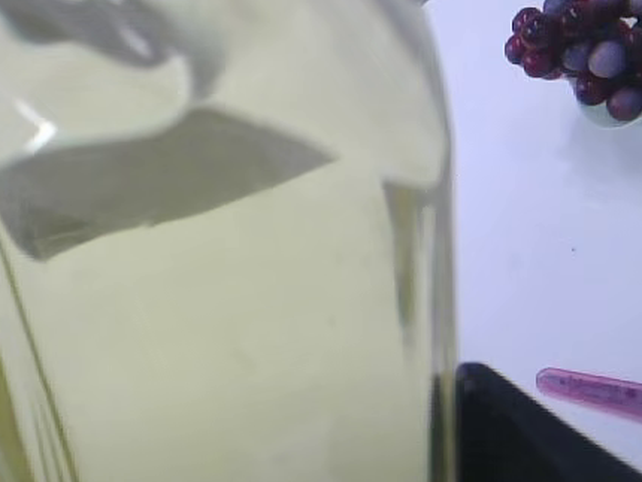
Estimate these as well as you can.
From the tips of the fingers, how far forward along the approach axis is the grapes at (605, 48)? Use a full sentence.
Measured along the approach axis, the fingertips are short of the grapes at (605, 48) by 10.9 in.
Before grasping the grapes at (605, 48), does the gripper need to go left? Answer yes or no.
No.
